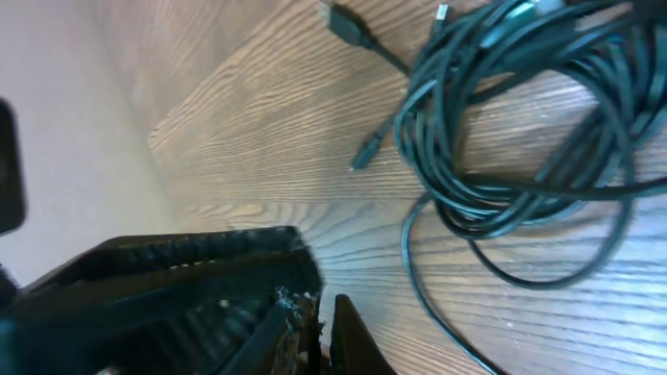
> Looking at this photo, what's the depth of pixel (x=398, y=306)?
10.9 in.
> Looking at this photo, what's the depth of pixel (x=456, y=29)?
6.2 in.
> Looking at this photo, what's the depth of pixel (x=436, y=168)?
6.9 in.
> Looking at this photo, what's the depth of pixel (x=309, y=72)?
10.2 in.
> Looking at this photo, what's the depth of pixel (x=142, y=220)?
29.8 in.
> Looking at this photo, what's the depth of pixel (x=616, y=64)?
4.8 in.
